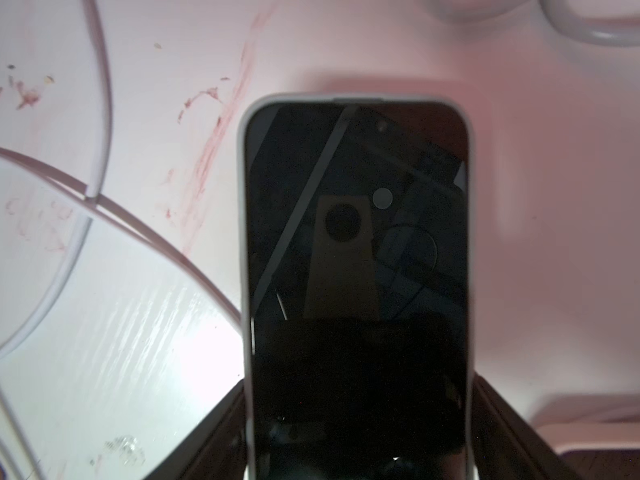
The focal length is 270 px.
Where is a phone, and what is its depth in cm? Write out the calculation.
Pixel: (327, 431)
Opposite edges: (242, 291), (468, 290)
Size in pixels = sqrt((468 - 242)**2 + (291 - 290)**2) = 226 px
Real size ~ 6.9 cm
Depth = focal length * real size / size in pixels = 270 * 6.9 / 226 = 8.2 cm
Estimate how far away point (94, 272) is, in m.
0.118
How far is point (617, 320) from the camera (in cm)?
12.3
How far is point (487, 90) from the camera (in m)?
0.118
